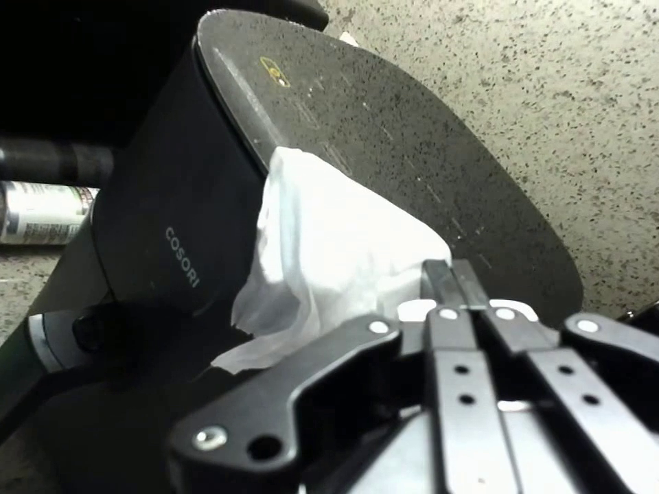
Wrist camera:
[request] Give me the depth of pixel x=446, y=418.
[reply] roughly 80 millimetres
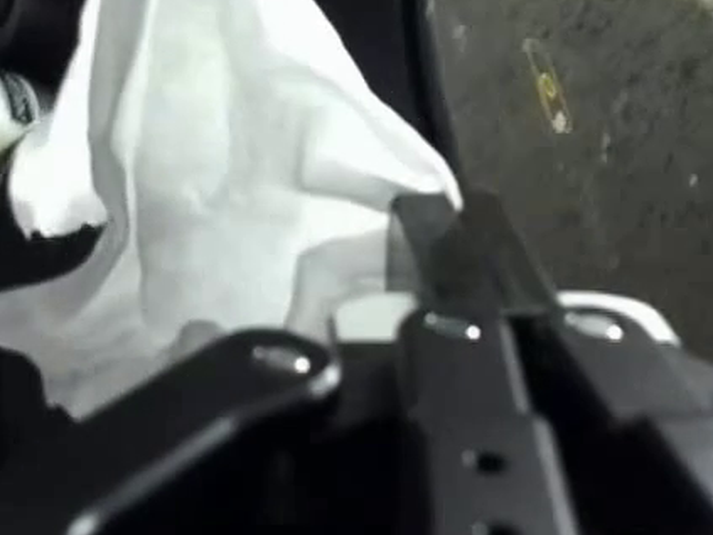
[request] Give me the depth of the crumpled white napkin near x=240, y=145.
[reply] roughly 172 millimetres
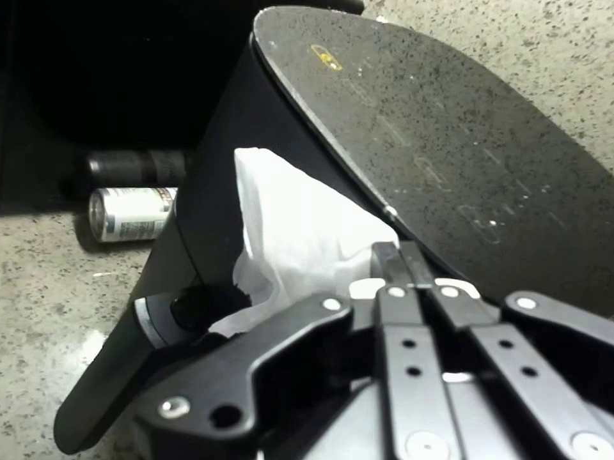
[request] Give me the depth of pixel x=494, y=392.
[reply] roughly 88 millimetres
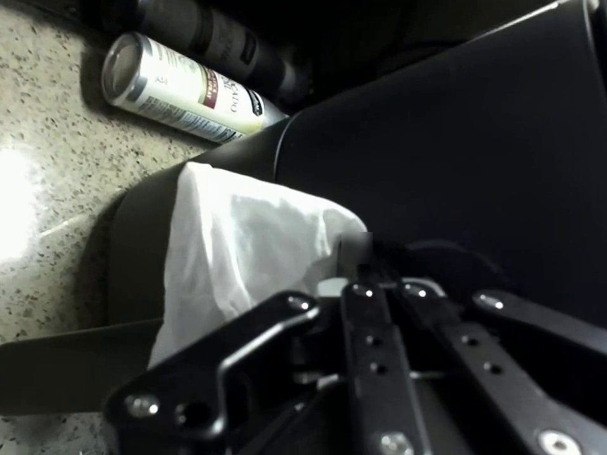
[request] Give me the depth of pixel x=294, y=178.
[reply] roughly 209 millimetres
